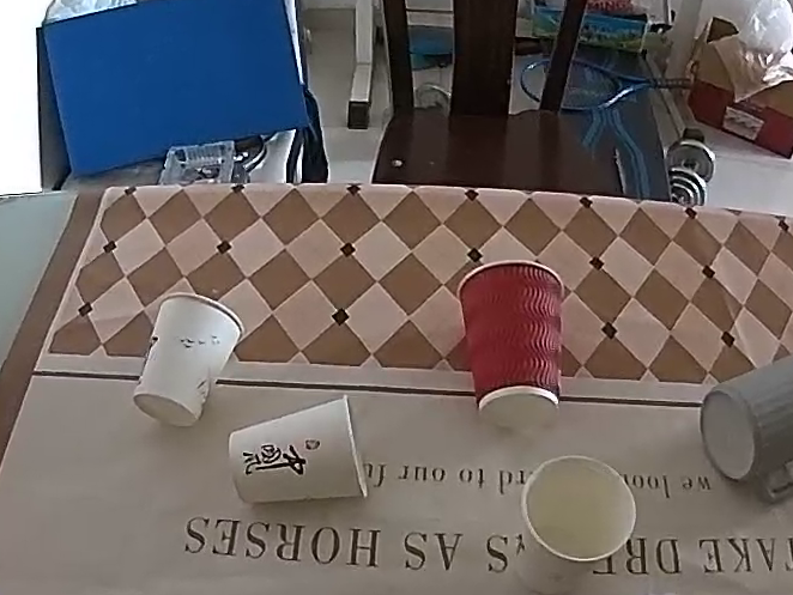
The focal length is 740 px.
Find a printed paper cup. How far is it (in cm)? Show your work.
Pixel: (297, 455)
Edges: (231, 474), (356, 446)
Size in the image = sqrt((356 - 231)^2 + (474 - 446)^2) = 128 px
Physical size: about 9.2 cm
Depth = focal length * physical size / size in the image = 740 * 9.2 / 128 = 53.2 cm
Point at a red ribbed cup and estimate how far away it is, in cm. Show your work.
Pixel: (510, 341)
Edges: (510, 261), (510, 430)
Size in the image = 430 - 261 = 169 px
Physical size: about 13.5 cm
Depth = focal length * physical size / size in the image = 740 * 13.5 / 169 = 59.1 cm
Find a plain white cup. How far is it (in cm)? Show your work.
Pixel: (187, 360)
Edges: (165, 424), (208, 298)
Size in the image = sqrt((208 - 165)^2 + (424 - 298)^2) = 133 px
Physical size: about 10.7 cm
Depth = focal length * physical size / size in the image = 740 * 10.7 / 133 = 59.5 cm
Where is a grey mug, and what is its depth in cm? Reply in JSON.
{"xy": [770, 413], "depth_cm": 48.2}
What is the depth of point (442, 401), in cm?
60.4
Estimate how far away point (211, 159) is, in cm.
125.2
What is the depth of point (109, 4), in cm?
118.9
